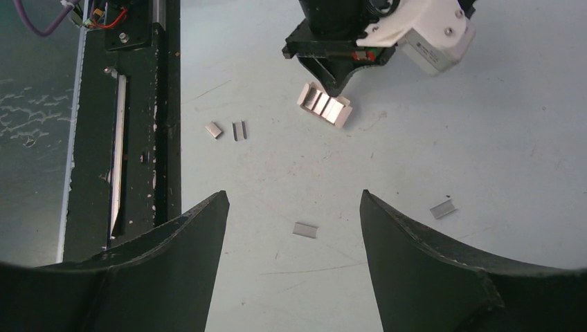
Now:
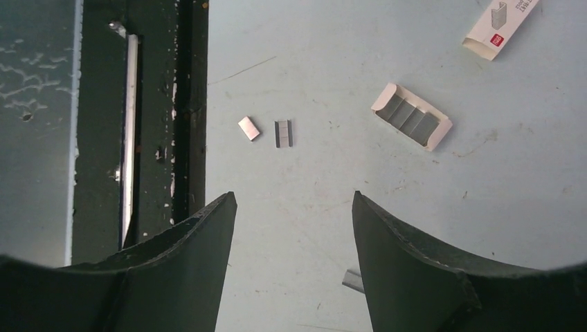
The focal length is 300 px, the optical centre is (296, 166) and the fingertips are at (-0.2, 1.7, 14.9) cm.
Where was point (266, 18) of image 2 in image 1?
[222, 57]
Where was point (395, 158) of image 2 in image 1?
[321, 137]
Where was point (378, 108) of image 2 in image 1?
[300, 103]
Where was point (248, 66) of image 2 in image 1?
[211, 88]
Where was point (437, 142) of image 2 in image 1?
[344, 121]
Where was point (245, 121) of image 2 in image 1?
[210, 125]
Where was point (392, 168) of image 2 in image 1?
[320, 144]
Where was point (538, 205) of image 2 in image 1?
[420, 155]
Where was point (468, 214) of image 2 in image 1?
[376, 168]
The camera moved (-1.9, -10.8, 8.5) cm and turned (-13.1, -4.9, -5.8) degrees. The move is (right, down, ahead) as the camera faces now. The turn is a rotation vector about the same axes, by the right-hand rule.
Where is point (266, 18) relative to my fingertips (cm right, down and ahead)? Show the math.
Same point in image 1: (222, 57)
Lens distortion: small
Corrected for the turn = (222, 57) rotated by (13.1, 4.9, 5.8) degrees = (258, -33)
Disparity in y = -33 - 18 = -51 px
Pixels from centre = -33 - 166 = -199 px
Depth = (focal length * move down - pixels from centre * move ahead) / disparity = (300 * (-10.8) - (-199) * 8.5) / (-51) = (-3240 - (-1691.5)) / (-51) = -1548.5 / (-51) = 30.4 cm
Right of the camera = (x - centre x) * depth / focal length = (266 - 296) * 30.4 / 300 = -3.0 cm
Down from the camera = (y - centre y) * depth / focal length = (18 - 166) * 30.4 / 300 = -15.0 cm
From the fingertips = (right, down, depth) - fingertips = (-3.0, -15.0, 30.4) - (-0.2, 1.7, 14.9) = (-2.8, -16.7, 15.5) cm
Would closing now pinch that exact spot? no
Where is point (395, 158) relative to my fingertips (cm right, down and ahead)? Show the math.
Same point in image 1: (321, 137)
Lens distortion: small
Corrected for the turn = (321, 137) rotated by (13.1, 4.9, 5.8) degrees = (356, 68)
Disparity in y = 68 - 158 = -90 px
Pixels from centre = 68 - 166 = -98 px
Depth = (focal length * move down - pixels from centre * move ahead) / disparity = (300 * (-10.8) - (-98) * 8.5) / (-90) = (-3240 - (-833)) / (-90) = -2407 / (-90) = 26.7 cm
Right of the camera = (x - centre x) * depth / focal length = (395 - 296) * 26.7 / 300 = 8.8 cm
Down from the camera = (y - centre y) * depth / focal length = (158 - 166) * 26.7 / 300 = -0.7 cm
From the fingertips = (right, down, depth) - fingertips = (8.8, -0.7, 26.7) - (-0.2, 1.7, 14.9) = (9.0, -2.4, 11.8) cm
Would closing now pinch that exact spot? no
